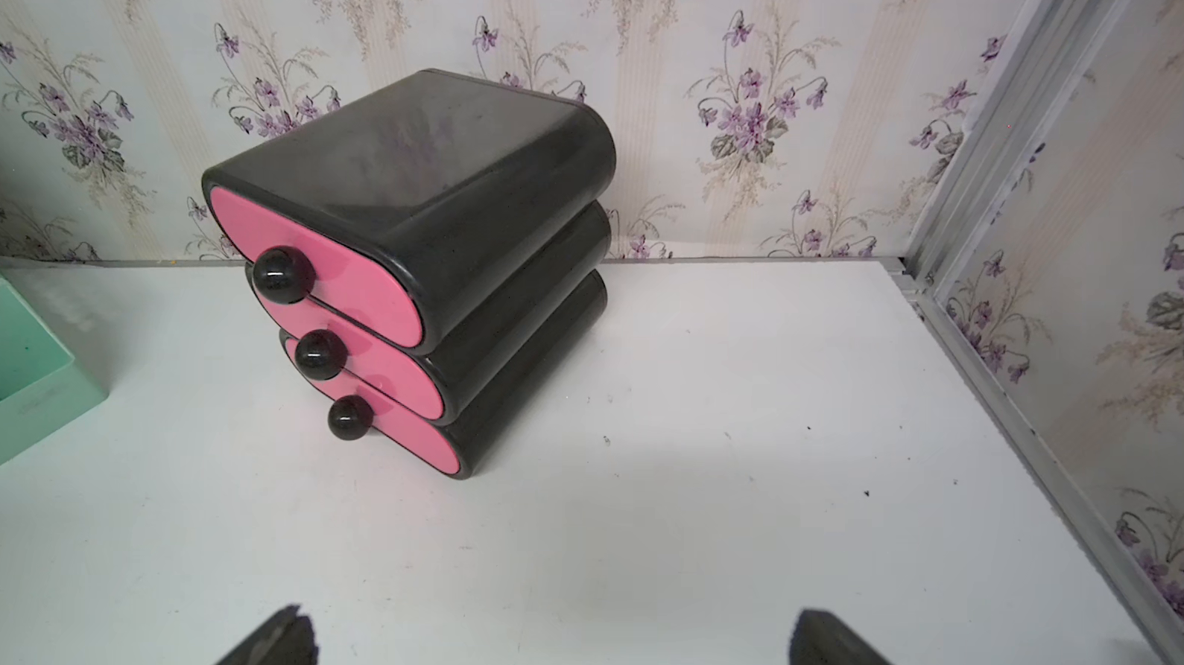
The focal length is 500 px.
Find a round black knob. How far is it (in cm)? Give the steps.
Location: (279, 278)
Edges: (258, 293), (307, 258)
Apparent size = sqrt((307 - 258)**2 + (293 - 258)**2) = 60 px
Actual size ~ 3.0 cm
Depth = focal length * actual size / apparent size = 500 * 3.0 / 60 = 25.0 cm
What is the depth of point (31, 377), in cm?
42.1
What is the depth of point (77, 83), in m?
0.472
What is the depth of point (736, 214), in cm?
53.7
